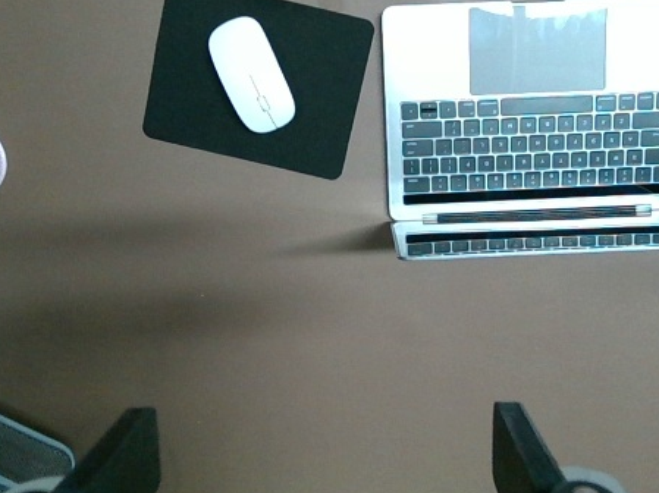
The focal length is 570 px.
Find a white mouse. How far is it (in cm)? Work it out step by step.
Location: (250, 72)
Opposite edges: (228, 22), (275, 130)
Apparent span = √((275 - 228)² + (130 - 22)²) = 118 px
Real span ≈ 11.1 cm
Depth = focal length · real span / apparent span = 570 · 11.1 / 118 = 53.6 cm
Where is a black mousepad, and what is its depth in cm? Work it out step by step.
Location: (322, 46)
Opposite edges: (156, 54), (357, 101)
Apparent span = √((357 - 156)² + (101 - 54)²) = 206 px
Real span ≈ 20.6 cm
Depth = focal length · real span / apparent span = 570 · 20.6 / 206 = 57.0 cm
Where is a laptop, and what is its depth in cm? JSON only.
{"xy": [537, 116], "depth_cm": 56.4}
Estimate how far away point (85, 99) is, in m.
0.571
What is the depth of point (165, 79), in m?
0.567
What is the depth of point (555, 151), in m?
0.569
